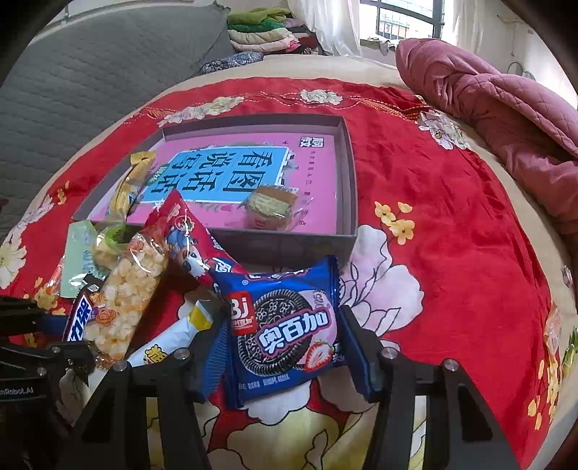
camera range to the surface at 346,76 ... 0.60 meters
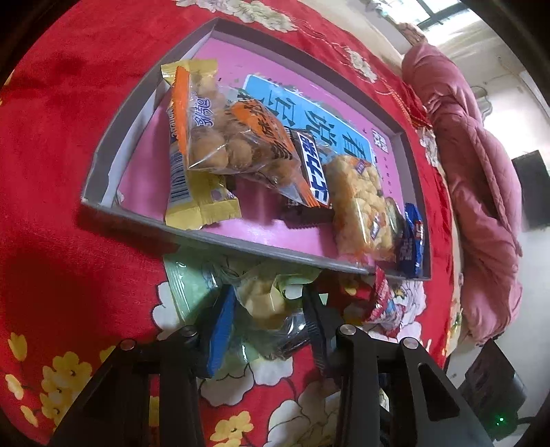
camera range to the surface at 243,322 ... 0.12 meters
